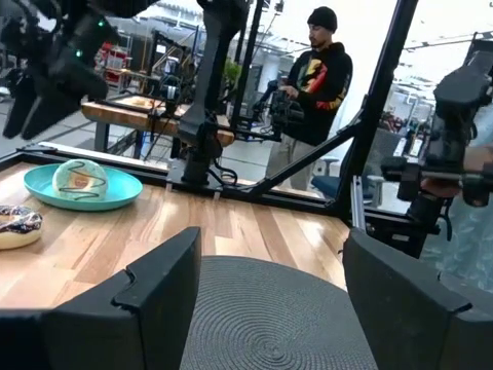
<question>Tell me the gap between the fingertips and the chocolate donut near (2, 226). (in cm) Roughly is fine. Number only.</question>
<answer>43</answer>
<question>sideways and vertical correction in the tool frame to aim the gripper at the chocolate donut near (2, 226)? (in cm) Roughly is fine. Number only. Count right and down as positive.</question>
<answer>[-31, 13]</answer>
